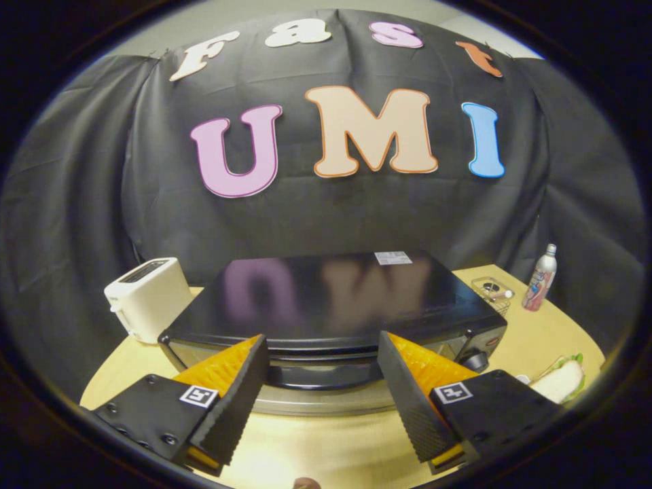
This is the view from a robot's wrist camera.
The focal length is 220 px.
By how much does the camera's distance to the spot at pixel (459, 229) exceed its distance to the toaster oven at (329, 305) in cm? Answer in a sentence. The spot at pixel (459, 229) is farther from the camera than the toaster oven at (329, 305) by 39.9 cm.
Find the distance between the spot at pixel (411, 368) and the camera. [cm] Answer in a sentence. By my estimate, the spot at pixel (411, 368) is 9.0 cm from the camera.
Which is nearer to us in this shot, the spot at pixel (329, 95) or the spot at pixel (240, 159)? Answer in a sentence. In the depth comparison of the spot at pixel (329, 95) and the spot at pixel (240, 159), the closer one is the spot at pixel (329, 95).
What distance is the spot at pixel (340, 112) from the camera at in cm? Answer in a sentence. The camera is separated from the spot at pixel (340, 112) by 46.5 cm.
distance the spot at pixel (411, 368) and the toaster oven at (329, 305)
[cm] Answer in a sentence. Measured in 3D, the distance from the spot at pixel (411, 368) to the toaster oven at (329, 305) is 11.9 cm.
